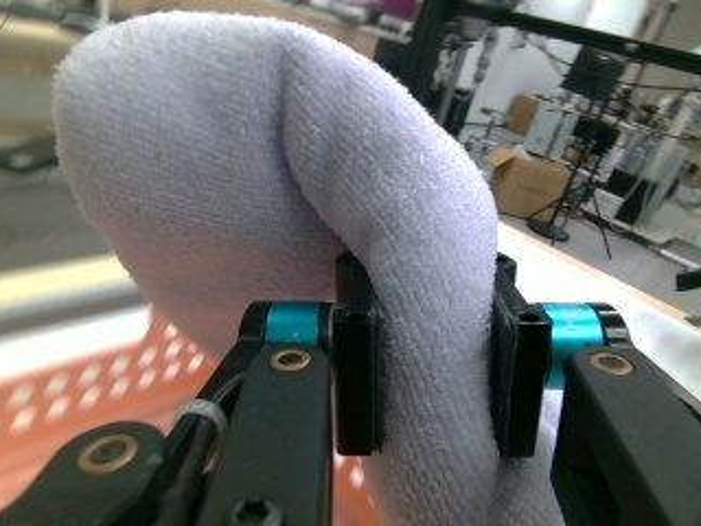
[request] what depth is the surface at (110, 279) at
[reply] About 40.4 cm
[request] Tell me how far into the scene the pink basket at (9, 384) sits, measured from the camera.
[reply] About 23.5 cm
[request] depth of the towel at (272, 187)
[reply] About 9.2 cm
